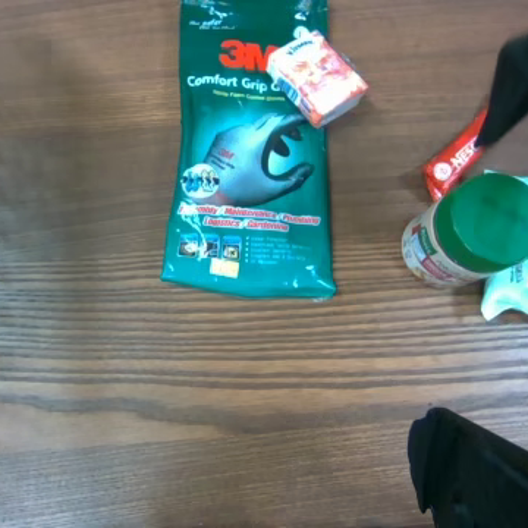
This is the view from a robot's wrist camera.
**Question:** When laying out callouts, which side of the red packet at 451,163, left or right, is farther from the gripper?
**Answer:** right

**Question:** With columns numbered from the right edge, is the column shift that would bring the green-capped container at 477,233 to the centre positive or negative?
**Answer:** positive

**Question:** Gripper's trailing side when heading for the red packet at 451,163, camera view: right or left?
**Answer:** left

